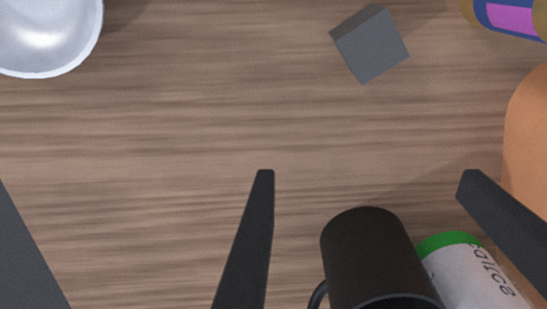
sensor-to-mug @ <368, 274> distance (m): 0.206
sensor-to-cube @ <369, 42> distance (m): 0.163
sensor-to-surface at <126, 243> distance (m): 0.281
